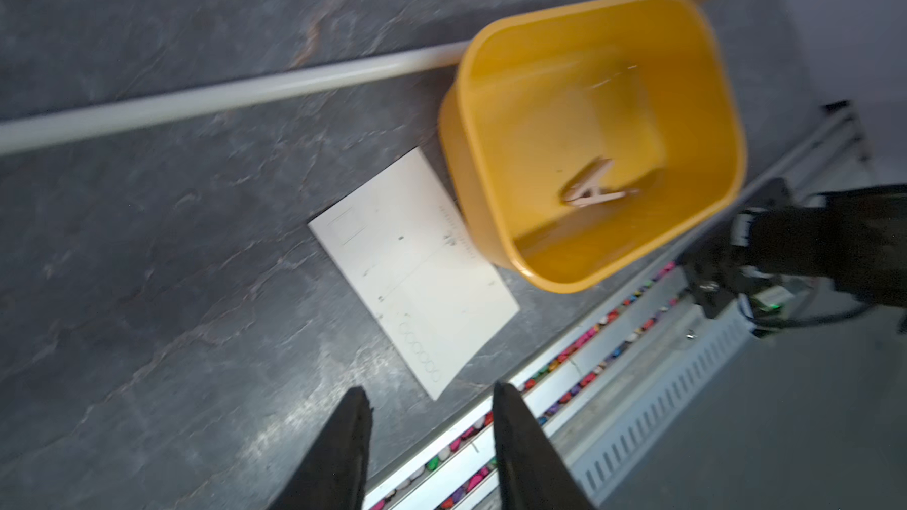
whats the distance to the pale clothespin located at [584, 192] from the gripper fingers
24.6 cm.
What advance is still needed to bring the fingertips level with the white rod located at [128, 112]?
13.3 cm.
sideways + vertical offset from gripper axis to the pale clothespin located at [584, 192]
Right 13.5 cm; down 2.9 cm.
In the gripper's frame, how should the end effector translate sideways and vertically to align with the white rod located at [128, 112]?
Left 16.7 cm; up 4.8 cm.
